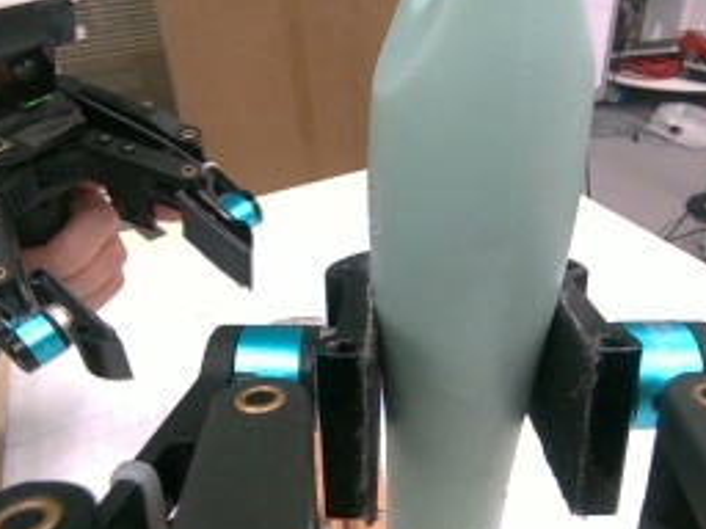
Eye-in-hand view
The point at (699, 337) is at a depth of 73 millimeters.
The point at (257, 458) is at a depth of 57 millimeters.
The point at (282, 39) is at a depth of 1838 millimeters.
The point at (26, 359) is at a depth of 189 millimeters.
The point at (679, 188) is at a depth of 2012 millimeters.
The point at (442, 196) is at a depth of 68 millimeters.
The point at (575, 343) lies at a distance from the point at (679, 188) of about 2247 millimeters.
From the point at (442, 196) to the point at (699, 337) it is 38 millimeters.
